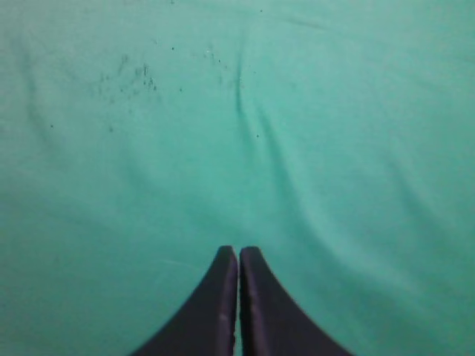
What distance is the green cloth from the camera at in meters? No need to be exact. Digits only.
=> 0.30
